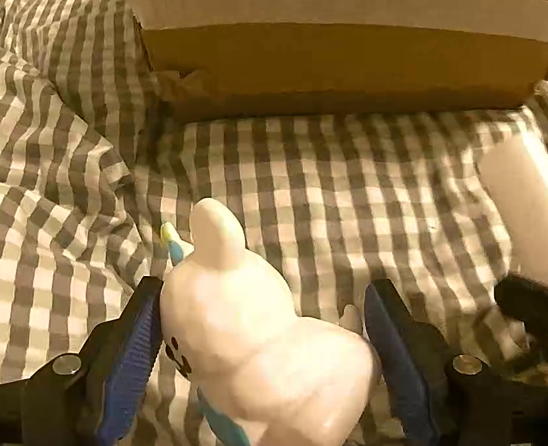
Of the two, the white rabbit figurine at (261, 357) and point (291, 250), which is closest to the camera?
the white rabbit figurine at (261, 357)
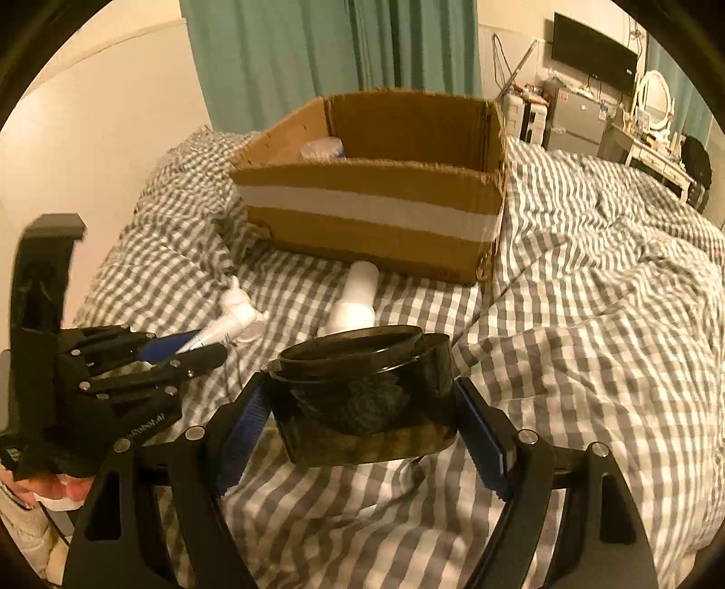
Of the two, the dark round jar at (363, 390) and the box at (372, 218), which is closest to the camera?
the dark round jar
